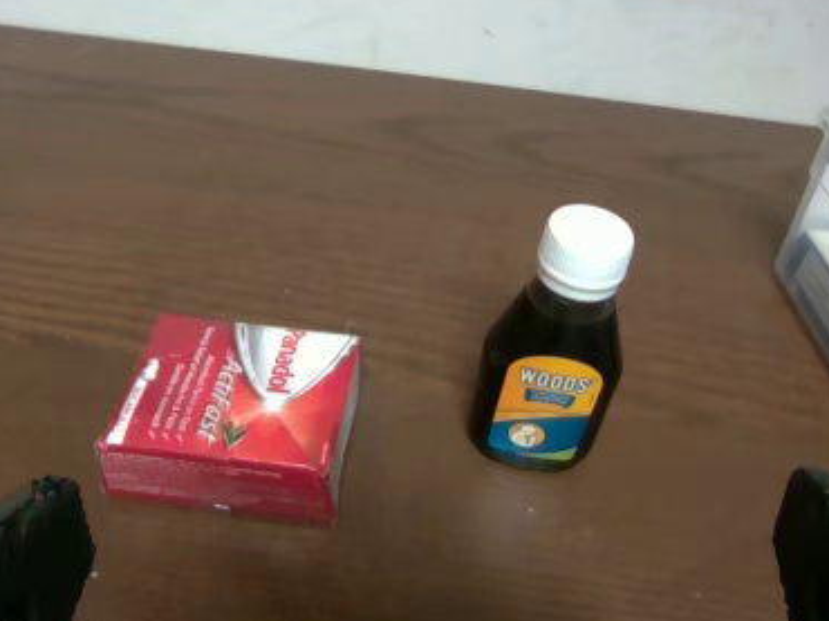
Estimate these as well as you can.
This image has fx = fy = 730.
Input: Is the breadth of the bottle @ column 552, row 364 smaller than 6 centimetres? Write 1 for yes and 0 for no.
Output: 1
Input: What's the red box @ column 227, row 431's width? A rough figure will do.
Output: 8 centimetres.
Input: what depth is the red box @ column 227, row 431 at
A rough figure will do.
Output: 26 centimetres.
